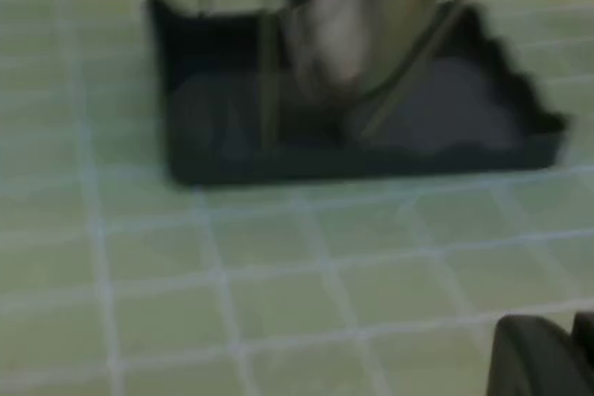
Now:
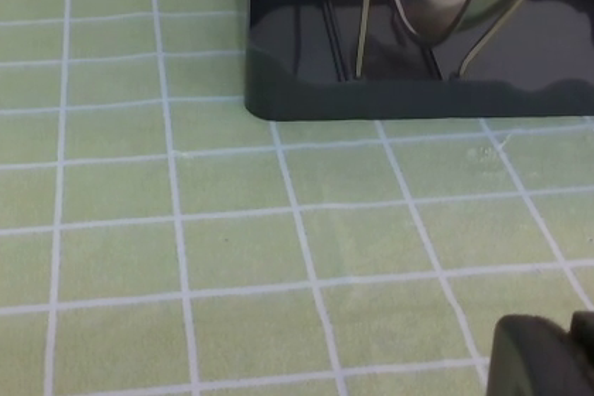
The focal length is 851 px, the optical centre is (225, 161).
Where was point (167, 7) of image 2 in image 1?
[87, 82]
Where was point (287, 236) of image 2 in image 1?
[211, 303]
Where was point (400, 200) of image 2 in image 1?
[317, 262]
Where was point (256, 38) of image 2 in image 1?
[174, 106]
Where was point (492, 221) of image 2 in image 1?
[402, 278]
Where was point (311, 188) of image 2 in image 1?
[233, 255]
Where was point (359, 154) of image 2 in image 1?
[277, 219]
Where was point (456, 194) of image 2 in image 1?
[367, 254]
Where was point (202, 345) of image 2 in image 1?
out of view
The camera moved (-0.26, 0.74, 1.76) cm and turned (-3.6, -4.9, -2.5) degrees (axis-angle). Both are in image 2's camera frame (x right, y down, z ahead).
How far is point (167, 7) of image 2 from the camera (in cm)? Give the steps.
Same point in image 1: (87, 82)
Lens distortion: small
With the camera's turn undone = (87, 82) rotated by (3.6, 4.9, 2.5) degrees = (165, 24)
Parallax in y = 24 - 7 = 17 px
Pixels from centre = 24 - 161 = -137 px
Depth = (focal length · move down - pixels from centre · move ahead) / parallax = (851 · 0.74 - (-137) · 1.76) / 17 = (629.74 - (-241.12)) / 17 = 870.86 / 17 = 51.2 cm
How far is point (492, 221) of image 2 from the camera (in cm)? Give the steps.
Same point in image 1: (402, 278)
Lens distortion: small
With the camera's turn undone = (402, 278) rotated by (3.6, 4.9, 2.5) degrees = (474, 235)
Parallax in x = 474 - 492 = -18 px
Pixels from centre = 474 - 225 = 249 px
Depth = (focal length · move right - pixels from centre · move ahead) / parallax = (851 · (-0.26) - 249 · 1.76) / (-18) = (-221.26 - 438.24) / (-18) = -659.5 / (-18) = 36.6 cm
